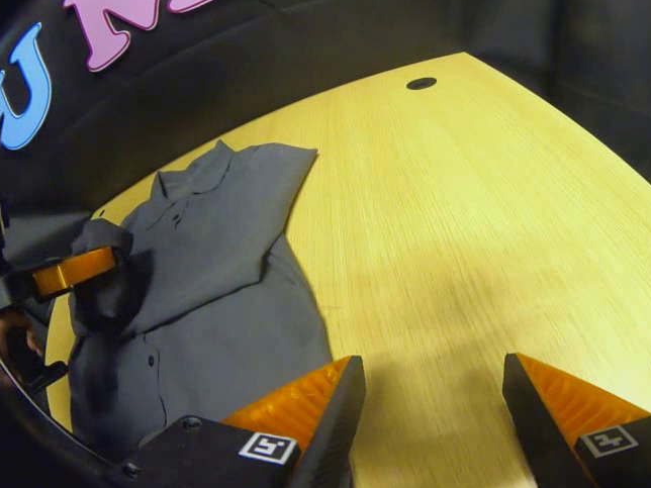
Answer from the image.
range to the shirt at x=208, y=257 (m): 0.364
depth to the spot at x=615, y=259 (m): 0.167
the spot at x=499, y=203 distance to camera (m): 0.253
camera range to the spot at x=430, y=405 (m): 0.177
range the shirt at x=208, y=257 to the spot at x=223, y=120 (m): 0.433
